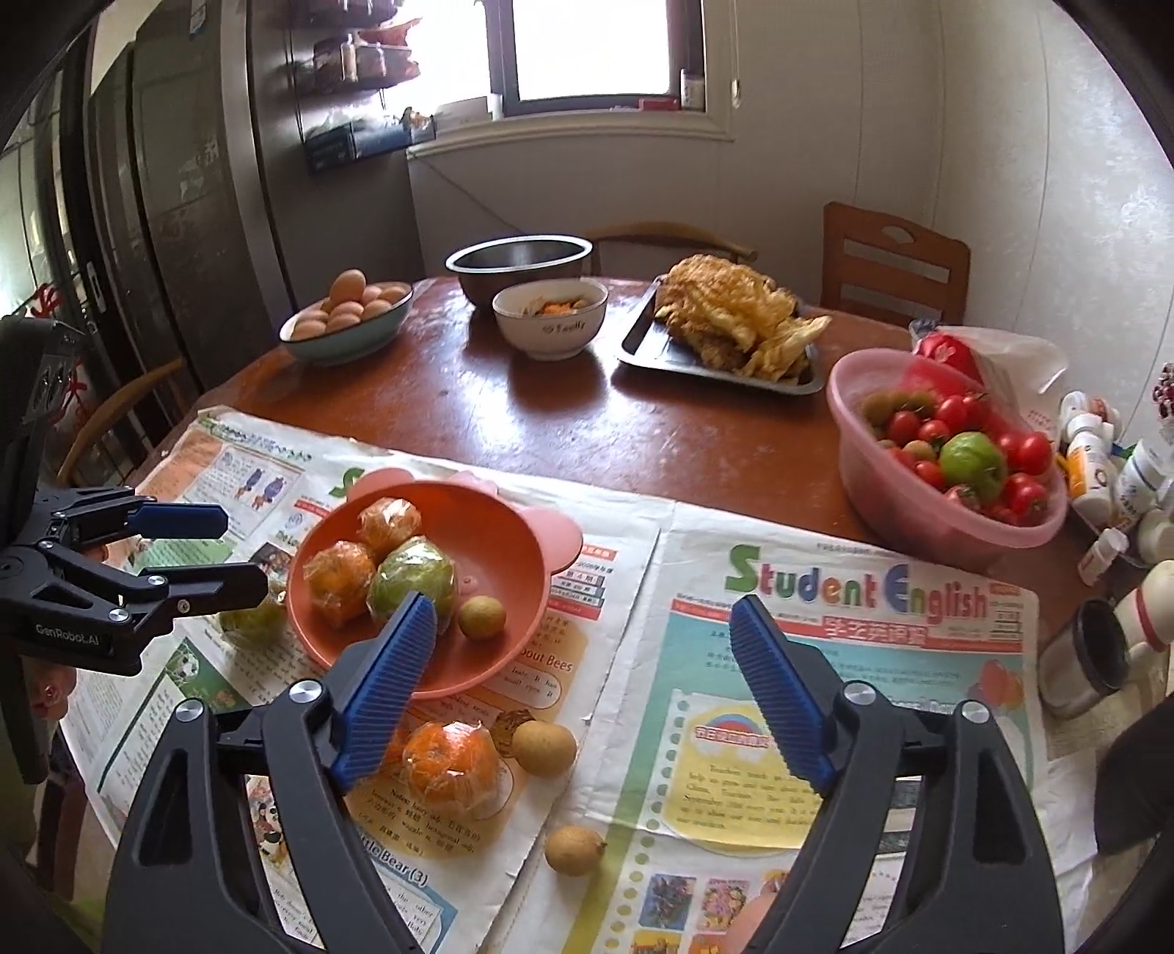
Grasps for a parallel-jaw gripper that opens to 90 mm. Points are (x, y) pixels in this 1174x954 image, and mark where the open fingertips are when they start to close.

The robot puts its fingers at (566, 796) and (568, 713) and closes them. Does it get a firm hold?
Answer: Yes

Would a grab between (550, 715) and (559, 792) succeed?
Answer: Yes

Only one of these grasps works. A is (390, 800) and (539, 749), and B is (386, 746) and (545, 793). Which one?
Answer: A

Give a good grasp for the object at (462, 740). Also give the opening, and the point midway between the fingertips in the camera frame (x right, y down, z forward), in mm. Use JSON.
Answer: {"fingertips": [[380, 776], [550, 768]], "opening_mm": 78, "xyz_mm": [-52, 126, 160]}

